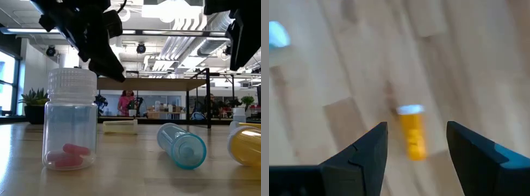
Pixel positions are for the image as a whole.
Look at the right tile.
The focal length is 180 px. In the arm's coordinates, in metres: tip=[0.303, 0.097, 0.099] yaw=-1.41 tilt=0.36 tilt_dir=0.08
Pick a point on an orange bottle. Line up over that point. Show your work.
Orange bottle: at (412, 131)
Spot straight below the gripper: (410, 114)
Error right in the picture ≈ 0.003 m
Error up in the picture ≈ -0.021 m
Picture right, in the arm's axes = (cos(yaw), sin(yaw)) = (cos(-1.41), sin(-1.41)) = (0.160, -0.987)
Picture up, in the arm's axes = (-sin(yaw), cos(yaw)) = (0.987, 0.160)
Move = error right · picture right + error up · picture up = 0.003 · (0.160, -0.987) + (-0.021) · (0.987, 0.160) = (-0.020, -0.006) m
New position = tip + move = (0.303, 0.097) + (-0.020, -0.006) = (0.283, 0.091) m
Distance to move = √((-0.020)² + (-0.006)²) = 0.021 m
Already lined up (within 0.02 m)? 0.021 ≥ 0.02, so no
